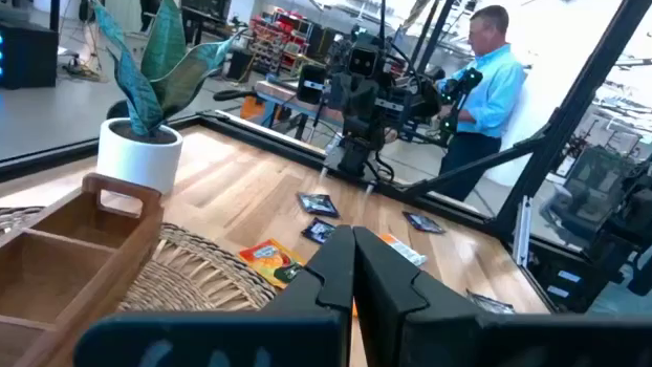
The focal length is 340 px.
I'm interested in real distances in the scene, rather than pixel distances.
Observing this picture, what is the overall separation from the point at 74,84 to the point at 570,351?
404.2cm

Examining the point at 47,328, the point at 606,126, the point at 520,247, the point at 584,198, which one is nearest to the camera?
the point at 47,328

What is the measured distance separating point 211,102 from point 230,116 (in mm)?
2794

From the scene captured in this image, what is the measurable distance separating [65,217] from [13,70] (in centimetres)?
320.2

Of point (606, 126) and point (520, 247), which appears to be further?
point (606, 126)

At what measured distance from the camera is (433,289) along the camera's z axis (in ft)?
0.217

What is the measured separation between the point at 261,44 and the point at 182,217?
3.632 meters

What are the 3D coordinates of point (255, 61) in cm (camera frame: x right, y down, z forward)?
(-77.8, -134.5, 374.4)

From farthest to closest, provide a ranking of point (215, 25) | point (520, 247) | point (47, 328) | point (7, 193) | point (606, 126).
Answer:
point (215, 25)
point (606, 126)
point (520, 247)
point (7, 193)
point (47, 328)

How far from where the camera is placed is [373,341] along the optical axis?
0.256 ft

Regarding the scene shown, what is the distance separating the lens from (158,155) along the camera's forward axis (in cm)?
41.7

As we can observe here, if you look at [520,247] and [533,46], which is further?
[533,46]

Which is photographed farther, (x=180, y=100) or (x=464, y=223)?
(x=464, y=223)

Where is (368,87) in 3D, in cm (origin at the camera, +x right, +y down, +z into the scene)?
(6.7, -15.2, 53.9)

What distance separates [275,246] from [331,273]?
1.159 ft

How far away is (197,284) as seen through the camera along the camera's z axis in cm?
31.4

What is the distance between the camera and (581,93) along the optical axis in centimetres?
60.9

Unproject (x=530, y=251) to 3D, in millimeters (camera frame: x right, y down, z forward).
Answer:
(398, 131, 653)

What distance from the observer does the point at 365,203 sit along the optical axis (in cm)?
64.3

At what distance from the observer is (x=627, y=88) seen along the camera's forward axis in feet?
9.287

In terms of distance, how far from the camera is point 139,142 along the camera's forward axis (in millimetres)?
398

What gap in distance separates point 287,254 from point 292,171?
0.292m

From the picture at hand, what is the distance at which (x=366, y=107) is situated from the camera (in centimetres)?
55.0
